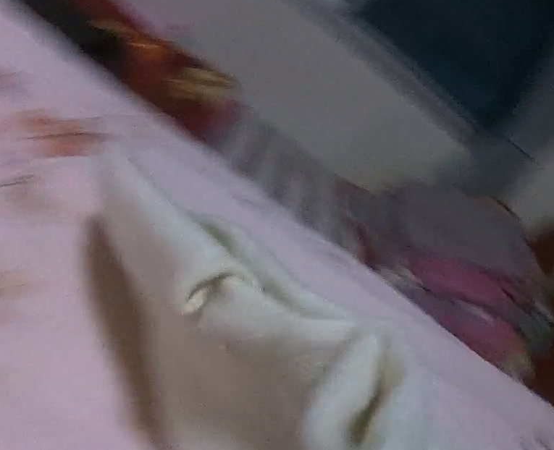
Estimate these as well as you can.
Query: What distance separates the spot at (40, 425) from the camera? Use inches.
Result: I'd say 7.4 in.
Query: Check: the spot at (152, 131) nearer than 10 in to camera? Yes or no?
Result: No
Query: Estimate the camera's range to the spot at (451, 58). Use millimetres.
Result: Roughly 1850 mm from the viewpoint.
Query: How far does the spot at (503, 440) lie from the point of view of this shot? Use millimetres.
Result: Looks like 463 mm.
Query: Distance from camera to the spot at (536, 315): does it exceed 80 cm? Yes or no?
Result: Yes
